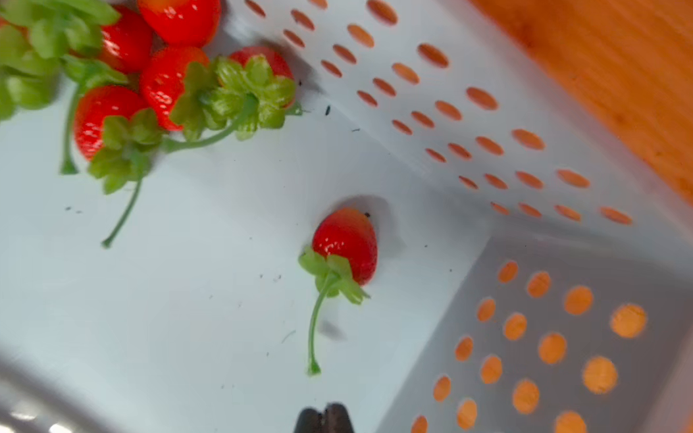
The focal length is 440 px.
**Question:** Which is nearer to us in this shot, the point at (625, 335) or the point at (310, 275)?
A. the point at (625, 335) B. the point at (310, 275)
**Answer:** A

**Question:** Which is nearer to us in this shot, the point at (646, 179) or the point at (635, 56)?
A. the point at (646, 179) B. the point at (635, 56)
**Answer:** A

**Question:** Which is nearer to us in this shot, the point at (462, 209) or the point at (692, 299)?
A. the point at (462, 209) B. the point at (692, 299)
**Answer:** B

